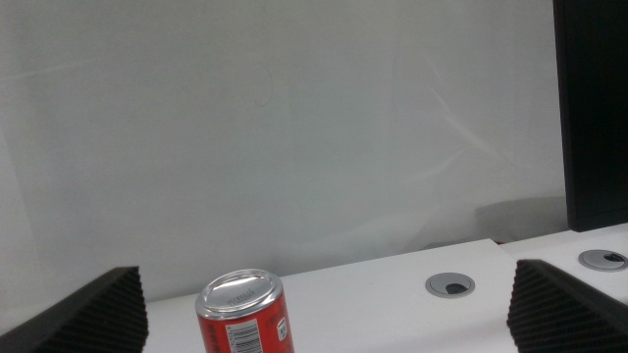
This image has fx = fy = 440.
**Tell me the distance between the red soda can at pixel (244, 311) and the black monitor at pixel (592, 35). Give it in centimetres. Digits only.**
39.1

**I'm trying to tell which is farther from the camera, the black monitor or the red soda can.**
black monitor

